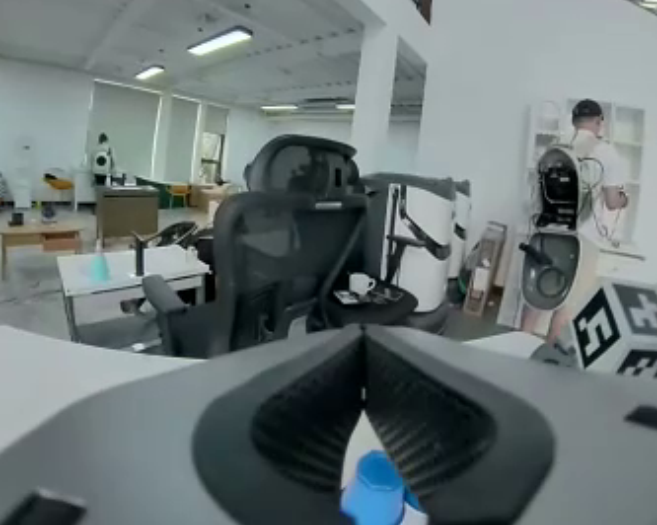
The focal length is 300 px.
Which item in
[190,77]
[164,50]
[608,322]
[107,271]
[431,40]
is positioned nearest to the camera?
[608,322]

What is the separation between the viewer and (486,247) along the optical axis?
220.0cm

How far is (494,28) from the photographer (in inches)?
78.74

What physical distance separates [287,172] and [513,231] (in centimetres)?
238.7

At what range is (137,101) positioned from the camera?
426.6 cm

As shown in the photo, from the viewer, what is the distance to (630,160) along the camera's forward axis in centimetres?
159.6

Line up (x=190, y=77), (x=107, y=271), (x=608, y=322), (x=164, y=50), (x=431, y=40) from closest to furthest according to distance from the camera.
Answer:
(x=608, y=322), (x=107, y=271), (x=431, y=40), (x=164, y=50), (x=190, y=77)

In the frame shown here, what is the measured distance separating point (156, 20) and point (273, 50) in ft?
5.073

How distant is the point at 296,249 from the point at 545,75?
2.703m

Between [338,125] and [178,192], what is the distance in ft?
9.745

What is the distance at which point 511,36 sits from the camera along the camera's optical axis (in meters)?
1.924

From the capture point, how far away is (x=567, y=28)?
159.9 cm

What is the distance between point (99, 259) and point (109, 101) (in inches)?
187.23

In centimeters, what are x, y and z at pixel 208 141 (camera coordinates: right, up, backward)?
(-209.5, 196.7, -460.7)

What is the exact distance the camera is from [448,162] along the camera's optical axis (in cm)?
262.3

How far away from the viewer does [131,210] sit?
3748mm

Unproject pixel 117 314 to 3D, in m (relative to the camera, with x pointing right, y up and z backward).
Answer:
(-1.196, -0.353, -1.583)

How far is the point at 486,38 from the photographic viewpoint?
6.822 ft

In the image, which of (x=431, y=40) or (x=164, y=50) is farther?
(x=164, y=50)

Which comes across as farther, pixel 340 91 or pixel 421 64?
pixel 340 91

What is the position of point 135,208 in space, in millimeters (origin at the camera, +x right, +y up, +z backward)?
(-2710, 626, -3784)

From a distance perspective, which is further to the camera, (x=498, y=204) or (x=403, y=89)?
(x=403, y=89)

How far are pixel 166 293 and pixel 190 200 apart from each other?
457.2cm
